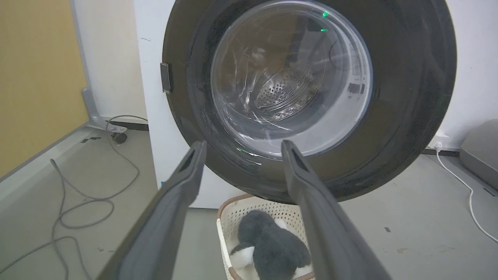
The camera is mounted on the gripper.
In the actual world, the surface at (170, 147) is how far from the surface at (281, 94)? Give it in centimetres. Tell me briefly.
It comes to 32.9 centimeters.
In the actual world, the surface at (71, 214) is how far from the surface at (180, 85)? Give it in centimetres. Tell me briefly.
It comes to 60.8 centimeters.
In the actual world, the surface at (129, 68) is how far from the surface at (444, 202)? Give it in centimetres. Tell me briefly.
It comes to 163.4 centimeters.
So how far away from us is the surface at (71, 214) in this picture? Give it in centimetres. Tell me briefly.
It's roughly 60.5 centimeters from the lens.
